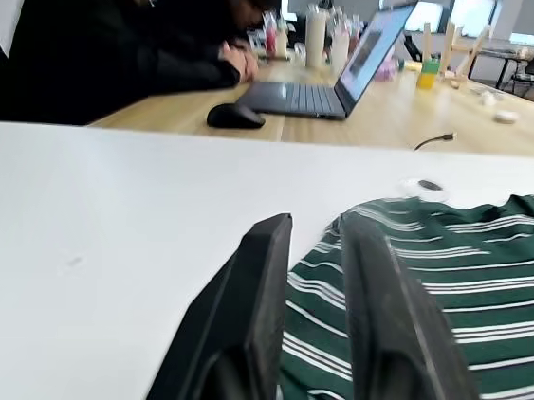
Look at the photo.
Prompt: Guess the length of the black mouse. Roughly is fine.
Response: 8 centimeters

Prompt: Estimate the camera's range to the black mouse. Roughly is fine.
Response: 46 centimeters

Prompt: Tell me the width of the black mouse in the real world. Roughly is fine.
Response: 4 centimeters

Prompt: distance camera the wooden desk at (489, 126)
Roughly is fine.
Response: 60 centimeters

